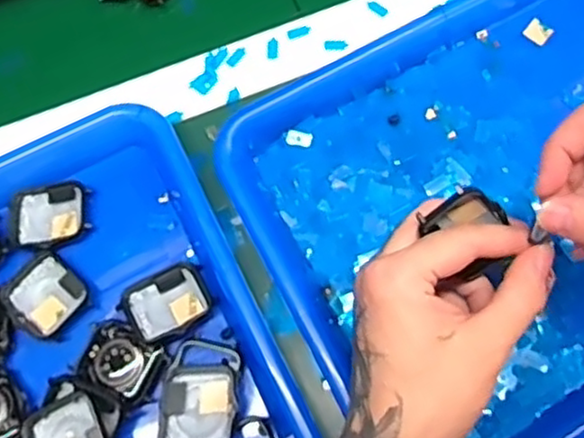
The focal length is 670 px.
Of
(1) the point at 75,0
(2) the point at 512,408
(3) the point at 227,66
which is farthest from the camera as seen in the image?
(1) the point at 75,0

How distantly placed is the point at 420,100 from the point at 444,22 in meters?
0.05

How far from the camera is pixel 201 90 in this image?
438 mm

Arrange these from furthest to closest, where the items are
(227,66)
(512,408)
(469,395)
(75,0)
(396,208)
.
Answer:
(75,0), (227,66), (396,208), (512,408), (469,395)

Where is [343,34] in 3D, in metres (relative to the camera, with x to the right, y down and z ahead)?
(0.035, -0.124, 0.437)

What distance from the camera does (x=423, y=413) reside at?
0.28 metres

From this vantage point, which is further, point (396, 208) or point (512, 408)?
point (396, 208)

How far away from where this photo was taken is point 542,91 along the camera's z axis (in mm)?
407

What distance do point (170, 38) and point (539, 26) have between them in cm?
25.0

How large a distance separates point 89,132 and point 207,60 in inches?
3.43

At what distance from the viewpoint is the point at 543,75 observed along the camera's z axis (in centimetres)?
41.0

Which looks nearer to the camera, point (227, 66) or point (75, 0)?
point (227, 66)

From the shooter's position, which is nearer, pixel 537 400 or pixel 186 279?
pixel 537 400

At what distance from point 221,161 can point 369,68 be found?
4.28 inches

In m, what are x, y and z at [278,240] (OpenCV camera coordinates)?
(-0.006, 0.011, 0.391)

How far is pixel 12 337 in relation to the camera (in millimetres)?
406

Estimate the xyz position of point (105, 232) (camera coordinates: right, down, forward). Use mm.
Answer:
(-107, 6, 413)

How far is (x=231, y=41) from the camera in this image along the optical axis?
0.45 meters

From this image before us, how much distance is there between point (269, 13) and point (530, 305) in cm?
26.8

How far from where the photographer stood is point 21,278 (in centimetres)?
41.0

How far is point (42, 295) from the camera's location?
1.340 feet

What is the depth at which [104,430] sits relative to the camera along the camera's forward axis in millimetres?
372

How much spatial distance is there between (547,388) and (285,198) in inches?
7.18
